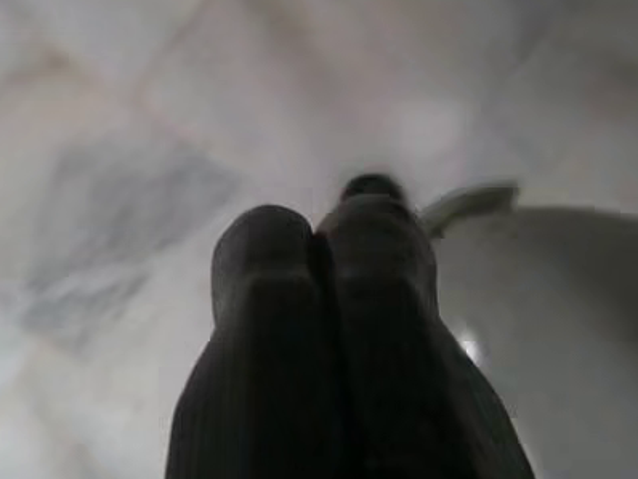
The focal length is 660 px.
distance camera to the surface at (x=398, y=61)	60.0 cm.
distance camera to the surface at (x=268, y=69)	59.9 cm.
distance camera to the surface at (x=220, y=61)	59.7 cm.
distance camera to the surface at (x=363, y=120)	60.6 cm.
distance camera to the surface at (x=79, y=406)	63.5 cm.
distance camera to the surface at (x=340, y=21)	59.5 cm.
